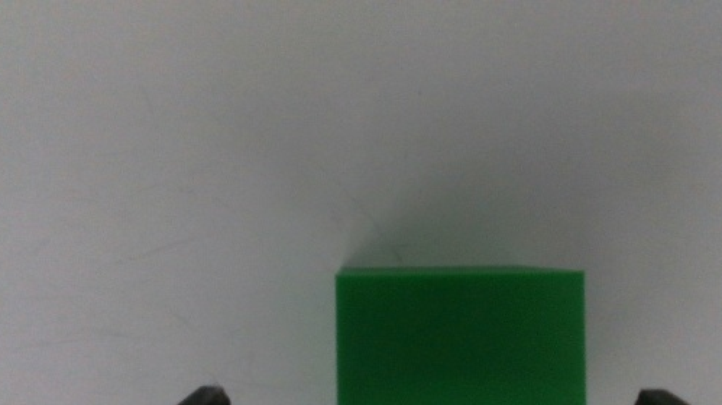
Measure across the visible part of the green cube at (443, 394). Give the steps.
Actual size: about 4.8 cm
Edges: (337, 395), (584, 393)
Size in pixels = sqrt((584 - 337)^2 + (395 - 393)^2) = 247 px
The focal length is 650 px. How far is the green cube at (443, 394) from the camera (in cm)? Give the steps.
Distance = focal length * actual size / size in pixels = 650 * 4.8 / 247 = 12.6 cm
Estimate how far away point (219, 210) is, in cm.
16.9
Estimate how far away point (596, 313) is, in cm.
17.5
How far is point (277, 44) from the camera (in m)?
0.171
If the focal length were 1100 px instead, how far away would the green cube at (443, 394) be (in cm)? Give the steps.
Distance = focal length * actual size / size in pixels = 1100 * 4.8 / 247 = 21.4 cm
